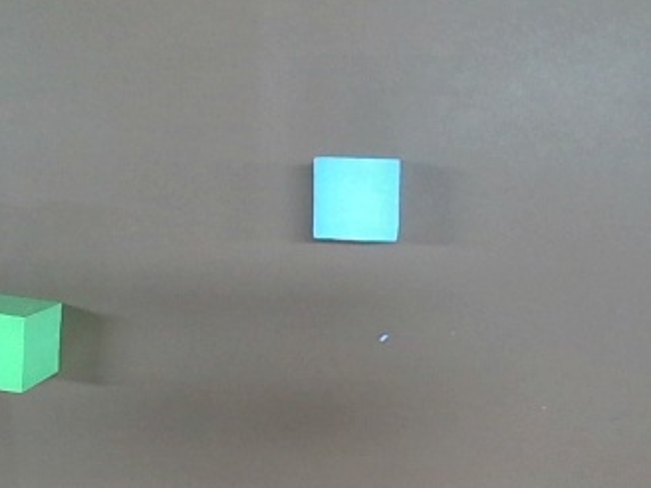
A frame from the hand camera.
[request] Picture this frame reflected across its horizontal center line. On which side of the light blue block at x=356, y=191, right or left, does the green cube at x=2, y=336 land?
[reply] left
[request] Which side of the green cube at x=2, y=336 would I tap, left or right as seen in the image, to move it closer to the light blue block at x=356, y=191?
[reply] left
